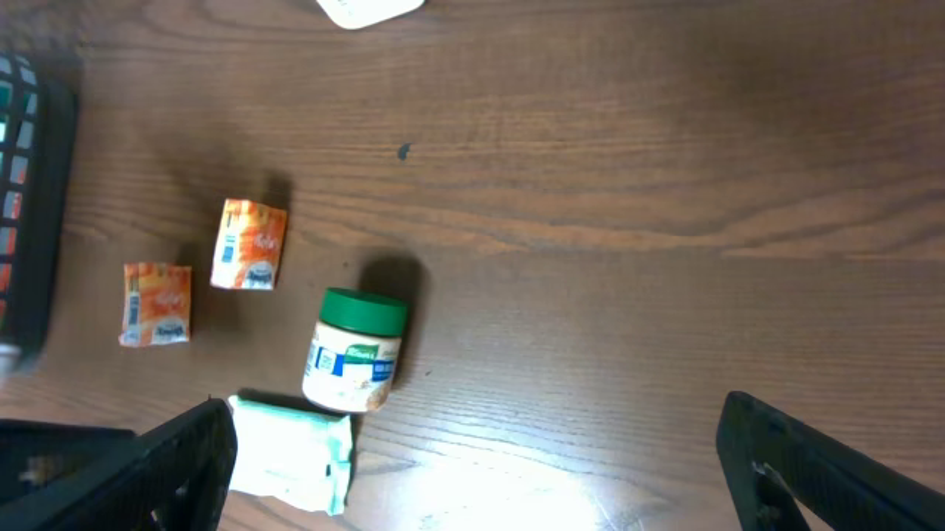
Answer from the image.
Operator: How wide is the packet @ [251, 235] where the fingers would close on it (millimetres)? Digits only.
Robot: 51
Operator: how wide the green-lidded jar @ [362, 317] is (millimetres)? Digits only.
Robot: 63
Operator: What is the true length of the packet @ [251, 235], not its size in pixels (millimetres)? Digits only.
Robot: 73
